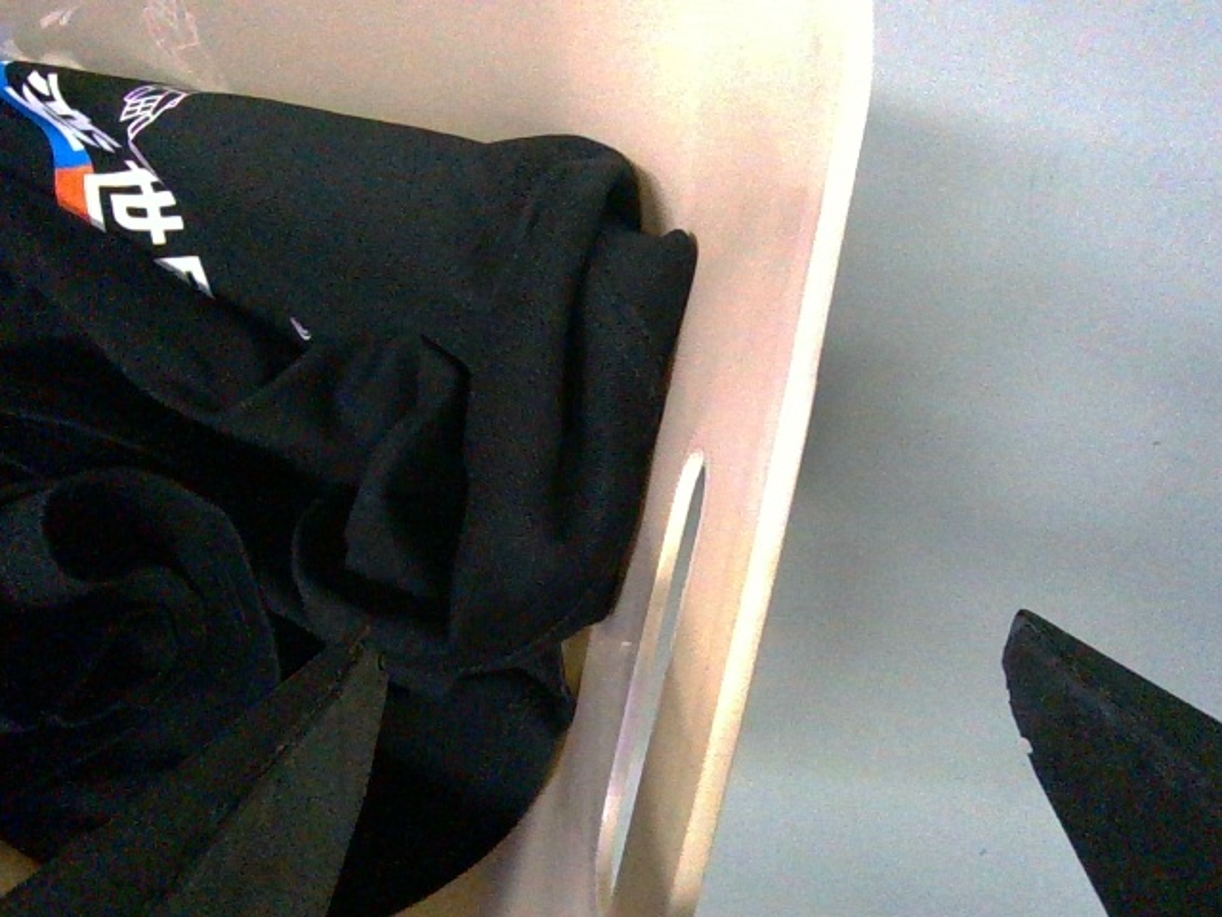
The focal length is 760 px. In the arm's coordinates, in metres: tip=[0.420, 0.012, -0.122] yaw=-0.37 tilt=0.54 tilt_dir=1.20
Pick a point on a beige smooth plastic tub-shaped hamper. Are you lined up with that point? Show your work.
Beige smooth plastic tub-shaped hamper: at (655, 94)
Spot straight below the gripper: (671, 638)
Error right in the picture ≈ 0.000 m
Error up in the picture ≈ 0.110 m
Picture right, in the arm's axes = (cos(yaw), sin(yaw)) = (cos(-0.37), sin(-0.37)) = (0.932, -0.362)
Picture up, in the arm's axes = (-sin(yaw), cos(yaw)) = (0.362, 0.932)
Move = error right × picture right + error up × picture up = 0.000 × (0.932, -0.362) + 0.110 × (0.362, 0.932) = (0.040, 0.103) m
New position = tip + move = (0.420, 0.012) + (0.040, 0.103) = (0.460, 0.115) m
Distance to move = √(0.040² + 0.103²) = 0.110 m
Lined up (within 0.02 m)? 0.110 ≥ 0.02, so no
